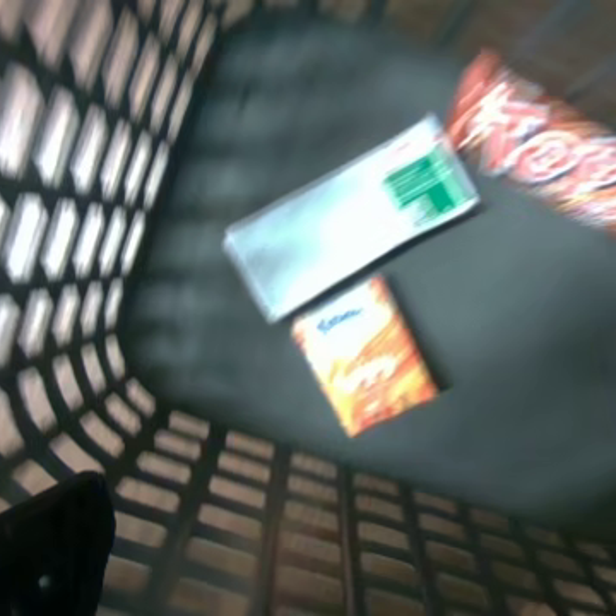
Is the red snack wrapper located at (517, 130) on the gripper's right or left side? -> Right
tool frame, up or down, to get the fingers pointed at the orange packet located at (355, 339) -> Down
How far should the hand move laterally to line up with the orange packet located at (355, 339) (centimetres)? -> 1.1cm to the left
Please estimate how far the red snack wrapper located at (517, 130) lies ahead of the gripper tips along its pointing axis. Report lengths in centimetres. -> 23.9cm
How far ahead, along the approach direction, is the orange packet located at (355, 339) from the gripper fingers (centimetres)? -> 19.2cm
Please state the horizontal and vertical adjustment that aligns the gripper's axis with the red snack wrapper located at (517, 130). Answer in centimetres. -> 7.6cm to the right, 2.7cm up
